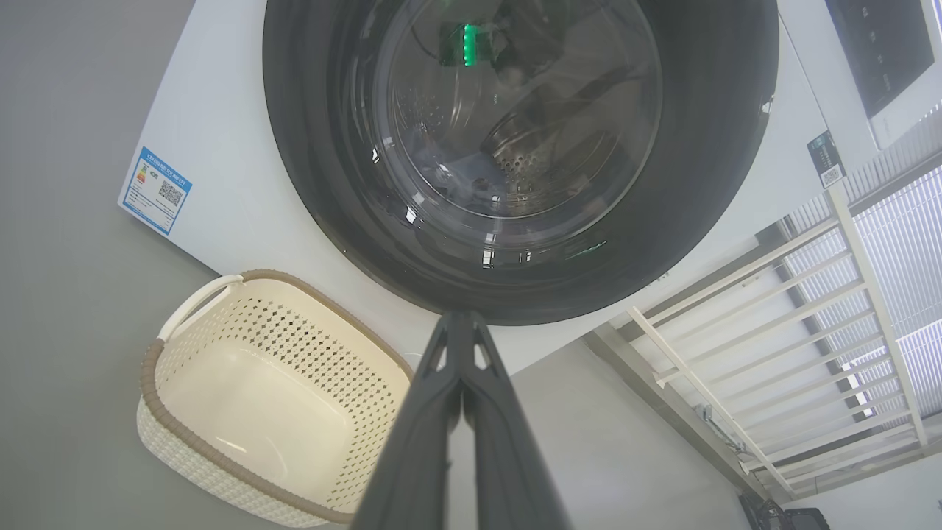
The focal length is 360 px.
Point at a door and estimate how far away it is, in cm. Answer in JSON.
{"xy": [721, 147], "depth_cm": 33.8}
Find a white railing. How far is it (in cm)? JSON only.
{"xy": [791, 326], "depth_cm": 173.9}
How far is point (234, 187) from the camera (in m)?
0.436
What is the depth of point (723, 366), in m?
1.912
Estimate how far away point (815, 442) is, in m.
2.220
